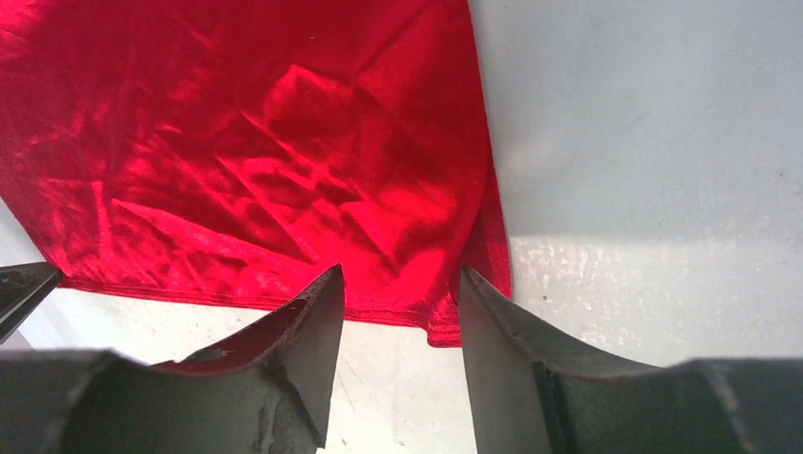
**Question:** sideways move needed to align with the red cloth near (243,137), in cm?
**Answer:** 7.6 cm left

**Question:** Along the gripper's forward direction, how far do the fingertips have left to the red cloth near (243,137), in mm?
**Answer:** 76 mm

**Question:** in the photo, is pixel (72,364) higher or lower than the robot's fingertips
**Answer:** lower

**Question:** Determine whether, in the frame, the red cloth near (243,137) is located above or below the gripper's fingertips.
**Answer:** above

